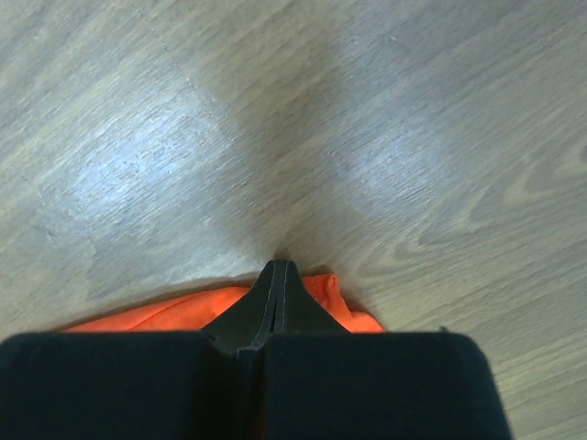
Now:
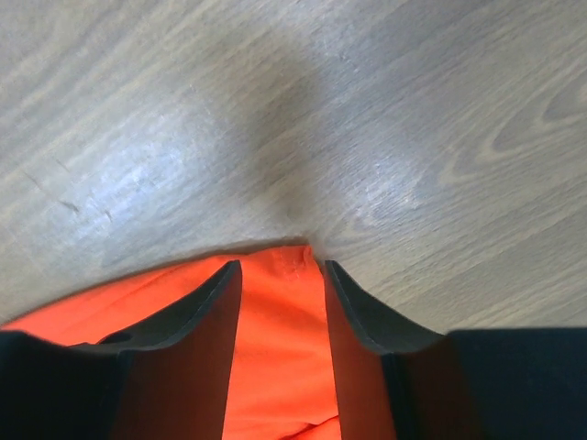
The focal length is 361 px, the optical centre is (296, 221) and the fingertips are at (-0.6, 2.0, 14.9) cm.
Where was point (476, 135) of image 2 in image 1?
[561, 141]
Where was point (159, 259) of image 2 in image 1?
[155, 291]
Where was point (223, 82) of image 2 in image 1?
[230, 73]
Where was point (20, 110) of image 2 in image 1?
out of view
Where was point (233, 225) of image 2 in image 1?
[244, 251]
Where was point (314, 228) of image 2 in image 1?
[344, 256]
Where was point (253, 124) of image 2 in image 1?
[270, 128]
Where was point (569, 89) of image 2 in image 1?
out of view
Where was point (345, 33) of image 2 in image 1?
[397, 5]
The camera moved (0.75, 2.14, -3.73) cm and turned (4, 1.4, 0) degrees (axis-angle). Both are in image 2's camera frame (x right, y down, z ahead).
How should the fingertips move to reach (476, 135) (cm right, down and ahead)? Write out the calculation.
In image 1: (561, 141)
Lens distortion: small
Corrected for the turn = (561, 141) rotated by (-4, -1.4, 0) degrees = (544, 168)
Shift in x = 544 - 476 = 68 px
Pixels from centre = 544 - 296 = 248 px
Depth = (focal length * move right - pixels from centre * move ahead) / shift = (361 * 0.75 - 248 * (-3.73)) / 68 = (270.75 - (-925.04)) / 68 = 1195.79 / 68 = 17.6 cm
Right of the camera: about 8.9 cm
Down from the camera: about -4.3 cm
Offset = (right, down, depth) - fingertips = (8.9, -4.3, 17.6) - (-0.6, 2.0, 14.9) = (9.5, -6.3, 2.7) cm
Between the fingers? no
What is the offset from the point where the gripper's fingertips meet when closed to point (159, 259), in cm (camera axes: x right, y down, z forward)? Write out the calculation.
In image 1: (155, 291)
Lens distortion: small
Corrected for the turn = (155, 291) rotated by (-4, -1.4, 0) degrees = (142, 318)
Shift in y = 318 - 259 = 59 px
Pixels from centre = 318 - 221 = 97 px
Depth = (focal length * move down - pixels from centre * move ahead) / shift = (361 * 2.14 - 97 * (-3.73)) / 59 = (772.54 - (-361.81)) / 59 = 1134.35 / 59 = 19.2 cm
Right of the camera = (x - centre x) * depth / focal length = (159 - 296) * 19.2 / 361 = -7.3 cm
Down from the camera = (y - centre y) * depth / focal length = (259 - 221) * 19.2 / 361 = 2.0 cm
Offset = (right, down, depth) - fingertips = (-7.3, 2.0, 19.2) - (-0.6, 2.0, 14.9) = (-6.7, 0.0, 4.3) cm
Between the fingers? no
